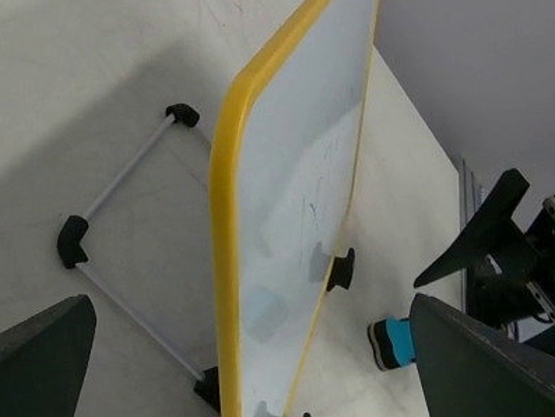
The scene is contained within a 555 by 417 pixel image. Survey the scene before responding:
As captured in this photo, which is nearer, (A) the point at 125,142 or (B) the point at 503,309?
(A) the point at 125,142

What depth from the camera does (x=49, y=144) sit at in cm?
27.7

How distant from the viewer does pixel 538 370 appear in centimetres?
9.2

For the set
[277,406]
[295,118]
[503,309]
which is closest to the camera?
[295,118]

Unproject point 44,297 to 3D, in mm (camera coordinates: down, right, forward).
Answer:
(40, -105, 240)

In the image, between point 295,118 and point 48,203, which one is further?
point 48,203

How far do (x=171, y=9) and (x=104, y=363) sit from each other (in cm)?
27.6

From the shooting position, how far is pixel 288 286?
0.230 m

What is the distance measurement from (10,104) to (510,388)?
10.26 inches

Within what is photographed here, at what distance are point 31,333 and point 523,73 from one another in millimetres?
855

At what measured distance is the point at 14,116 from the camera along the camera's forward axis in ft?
0.880

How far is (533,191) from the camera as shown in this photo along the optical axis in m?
0.930

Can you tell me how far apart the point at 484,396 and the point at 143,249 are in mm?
227

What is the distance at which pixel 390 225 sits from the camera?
573mm

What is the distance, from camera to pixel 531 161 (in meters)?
0.902

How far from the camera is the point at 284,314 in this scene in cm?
23.4

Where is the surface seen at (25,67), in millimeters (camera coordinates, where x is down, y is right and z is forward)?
(-73, -132, 286)

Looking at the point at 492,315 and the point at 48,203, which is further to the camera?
the point at 492,315

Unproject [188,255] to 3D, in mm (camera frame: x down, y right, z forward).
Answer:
(28, -53, 323)

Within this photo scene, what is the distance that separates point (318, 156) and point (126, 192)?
0.385ft

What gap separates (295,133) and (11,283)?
14.1 centimetres

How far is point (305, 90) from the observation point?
19.2 centimetres

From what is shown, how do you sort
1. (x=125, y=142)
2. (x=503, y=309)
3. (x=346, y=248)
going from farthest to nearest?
1. (x=503, y=309)
2. (x=346, y=248)
3. (x=125, y=142)
